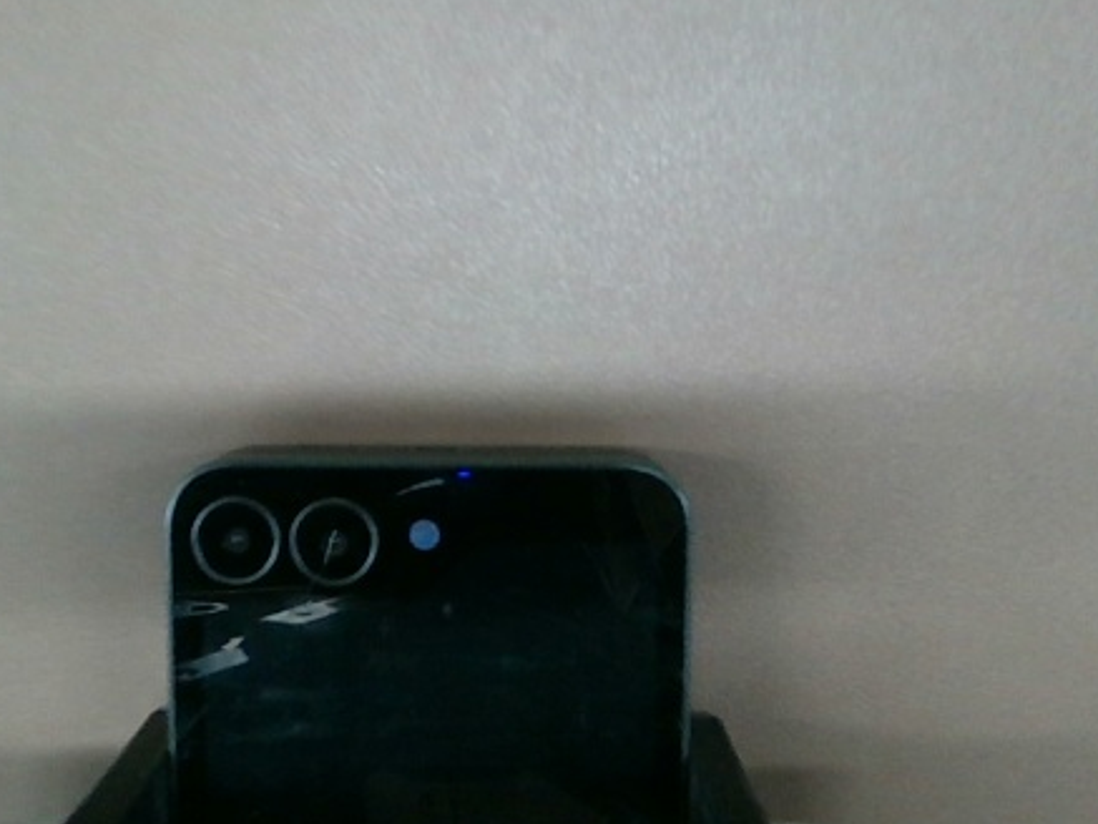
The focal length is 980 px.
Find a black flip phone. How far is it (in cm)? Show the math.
Pixel: (430, 641)
Edges: (174, 710), (684, 710)
Apparent size = 684 - 174 = 510 px
Physical size ≈ 6.7 cm
Distance from the camera = focal length · physical size / apparent size = 980 · 6.7 / 510 = 12.9 cm
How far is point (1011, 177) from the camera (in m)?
0.141
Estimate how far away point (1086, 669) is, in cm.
14.7
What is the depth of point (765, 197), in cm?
14.2
